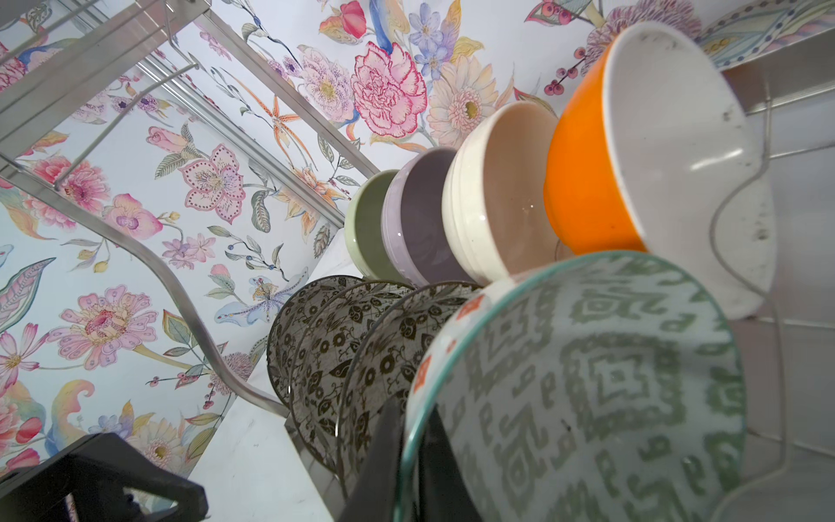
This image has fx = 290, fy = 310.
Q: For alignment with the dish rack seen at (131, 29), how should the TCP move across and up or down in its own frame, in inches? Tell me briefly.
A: Move the gripper 8.5 inches left and 5.0 inches up.
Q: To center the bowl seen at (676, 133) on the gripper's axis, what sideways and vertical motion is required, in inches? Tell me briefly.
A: It's 5.5 inches right and 2.7 inches up.
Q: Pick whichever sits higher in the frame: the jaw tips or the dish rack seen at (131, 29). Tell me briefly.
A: In the frame, the dish rack seen at (131, 29) appears higher than the jaw tips.
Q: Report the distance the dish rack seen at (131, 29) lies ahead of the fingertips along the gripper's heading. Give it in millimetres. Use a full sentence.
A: The gripper's remaining advance to be level with the dish rack seen at (131, 29) is 219 millimetres.
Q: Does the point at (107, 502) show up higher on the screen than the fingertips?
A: No.
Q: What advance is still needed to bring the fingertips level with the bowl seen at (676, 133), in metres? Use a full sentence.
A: The axial distance from the jaws to the bowl seen at (676, 133) is 0.095 metres.
